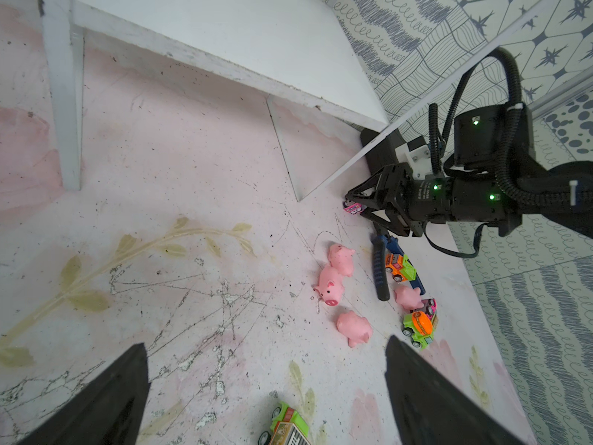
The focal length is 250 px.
What lateral offset do the fingertips have to make up to be aligned with the green car @ (418, 330), in centimeters? A rough figure will do.
right by 23 cm
Should the end effector go left or right so it's aligned with the pink car @ (353, 209)?
right
Please say whether the blue-handled pliers @ (380, 269) lies to the right of the robot's hand.
yes
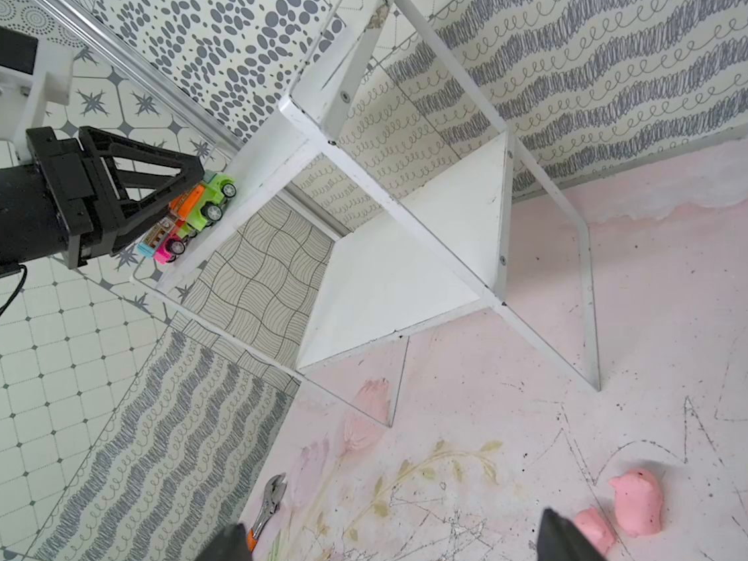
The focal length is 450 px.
What lateral offset do the fingertips have to make up to be aligned with the pink pigs @ (638, 501), in centimeters? A rough figure will do.
right by 18 cm
